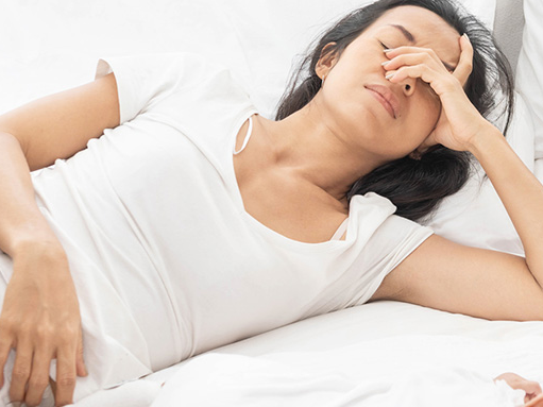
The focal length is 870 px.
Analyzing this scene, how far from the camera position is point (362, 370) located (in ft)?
3.88

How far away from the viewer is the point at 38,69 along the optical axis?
72.6 inches

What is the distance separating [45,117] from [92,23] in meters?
0.48

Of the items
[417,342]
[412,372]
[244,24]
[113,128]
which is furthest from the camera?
[244,24]

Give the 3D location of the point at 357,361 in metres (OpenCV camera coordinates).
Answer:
(0.12, 0.22, 1.21)

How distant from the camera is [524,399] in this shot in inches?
39.0

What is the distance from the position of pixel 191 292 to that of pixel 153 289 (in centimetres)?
6

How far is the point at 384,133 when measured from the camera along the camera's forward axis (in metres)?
1.47

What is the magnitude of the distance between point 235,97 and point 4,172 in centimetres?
43

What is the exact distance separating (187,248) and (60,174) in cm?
24

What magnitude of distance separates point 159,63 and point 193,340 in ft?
1.70

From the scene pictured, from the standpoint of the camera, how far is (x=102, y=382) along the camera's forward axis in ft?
3.90

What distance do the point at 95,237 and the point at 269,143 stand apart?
0.36m

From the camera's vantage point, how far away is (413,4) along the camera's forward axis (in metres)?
1.64

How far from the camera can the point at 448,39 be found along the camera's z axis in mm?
1579

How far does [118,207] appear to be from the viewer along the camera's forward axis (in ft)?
4.36

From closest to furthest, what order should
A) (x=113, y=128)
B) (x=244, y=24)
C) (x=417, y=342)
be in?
(x=417, y=342), (x=113, y=128), (x=244, y=24)

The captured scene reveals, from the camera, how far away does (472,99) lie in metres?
1.70

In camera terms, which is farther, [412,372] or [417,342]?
[417,342]

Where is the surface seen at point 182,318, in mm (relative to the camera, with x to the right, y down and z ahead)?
(-131, 171, 1314)

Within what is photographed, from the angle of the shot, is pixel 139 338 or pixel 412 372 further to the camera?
pixel 139 338

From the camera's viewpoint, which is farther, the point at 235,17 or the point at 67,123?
the point at 235,17

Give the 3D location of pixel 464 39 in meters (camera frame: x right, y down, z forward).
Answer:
(0.36, -0.30, 1.59)
